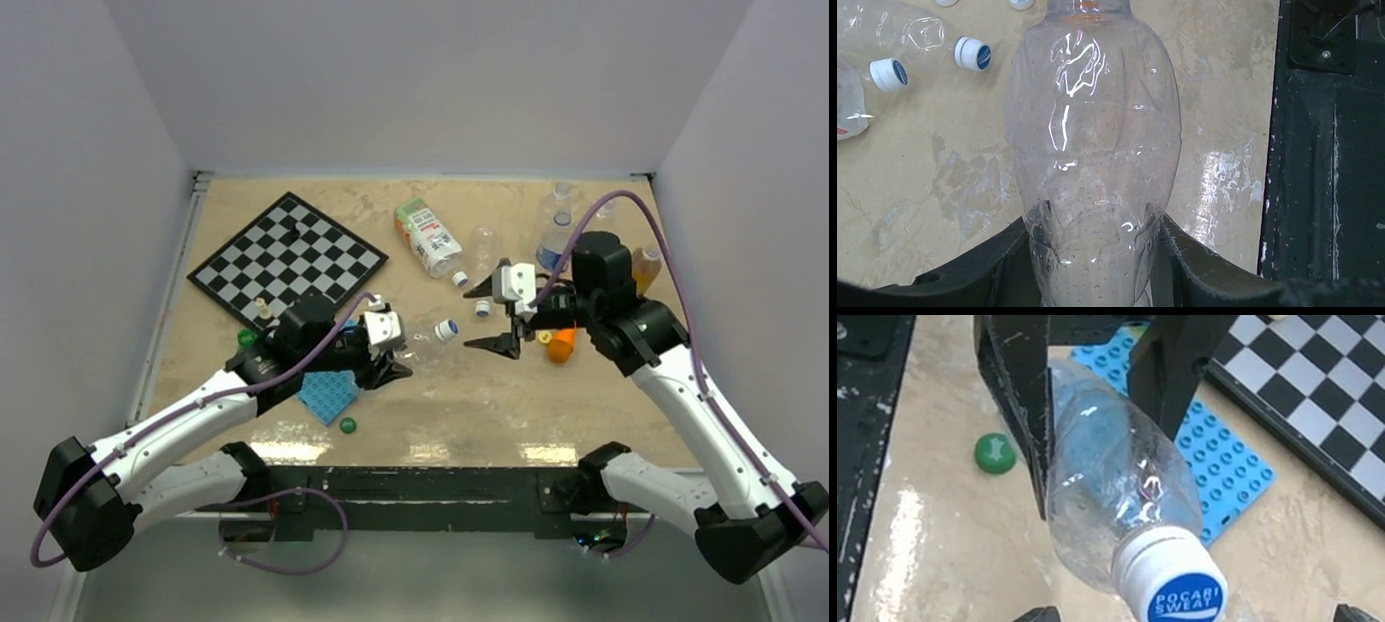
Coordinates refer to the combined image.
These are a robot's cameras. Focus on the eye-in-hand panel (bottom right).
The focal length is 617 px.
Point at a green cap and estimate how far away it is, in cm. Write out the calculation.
Position in the image: (993, 451)
Edges: (985, 436), (1004, 473)
Apparent size = √((1004 - 985)² + (473 - 436)²) = 42 px
Actual size ≈ 3.0 cm
Distance = focal length · actual size / apparent size = 617 · 3.0 / 42 = 44.1 cm
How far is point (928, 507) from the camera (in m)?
0.430
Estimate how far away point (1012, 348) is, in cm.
20.8
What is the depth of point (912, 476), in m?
0.434
